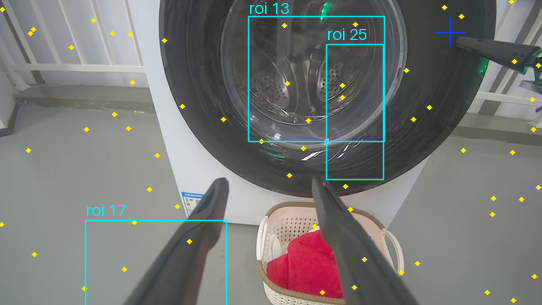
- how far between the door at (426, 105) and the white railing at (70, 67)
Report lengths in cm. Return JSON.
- {"value_cm": 166.4}
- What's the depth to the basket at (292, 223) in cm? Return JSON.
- {"value_cm": 56.1}
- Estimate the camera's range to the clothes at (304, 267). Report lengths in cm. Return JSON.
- {"value_cm": 45.2}
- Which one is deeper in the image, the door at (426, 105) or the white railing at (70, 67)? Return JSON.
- {"value": "white railing"}
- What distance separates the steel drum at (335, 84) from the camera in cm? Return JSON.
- {"value_cm": 43.5}
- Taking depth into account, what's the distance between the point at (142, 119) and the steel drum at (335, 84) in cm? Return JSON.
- {"value_cm": 99.7}
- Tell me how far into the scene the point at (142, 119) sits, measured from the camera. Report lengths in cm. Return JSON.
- {"value_cm": 106.1}
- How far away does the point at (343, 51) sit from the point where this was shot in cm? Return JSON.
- {"value_cm": 40.0}
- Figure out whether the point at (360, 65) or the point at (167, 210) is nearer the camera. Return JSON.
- {"value": "point at (360, 65)"}
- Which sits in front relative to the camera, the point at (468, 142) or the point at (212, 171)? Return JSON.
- {"value": "point at (212, 171)"}
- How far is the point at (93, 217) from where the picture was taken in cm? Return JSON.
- {"value_cm": 58.7}
